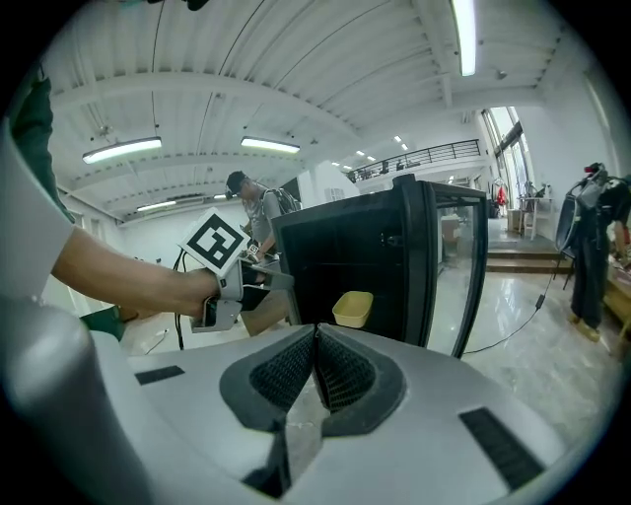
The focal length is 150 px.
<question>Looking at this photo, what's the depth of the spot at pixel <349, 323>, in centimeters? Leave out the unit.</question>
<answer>43.5</answer>
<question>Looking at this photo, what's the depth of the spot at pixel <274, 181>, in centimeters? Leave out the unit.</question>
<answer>468.4</answer>
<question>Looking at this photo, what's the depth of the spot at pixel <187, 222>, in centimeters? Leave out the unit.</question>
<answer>412.0</answer>
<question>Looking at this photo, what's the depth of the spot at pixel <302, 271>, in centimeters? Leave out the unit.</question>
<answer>47.6</answer>
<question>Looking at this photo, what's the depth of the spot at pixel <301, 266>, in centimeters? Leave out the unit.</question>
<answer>47.0</answer>
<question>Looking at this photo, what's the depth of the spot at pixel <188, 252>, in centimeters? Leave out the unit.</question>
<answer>14.2</answer>
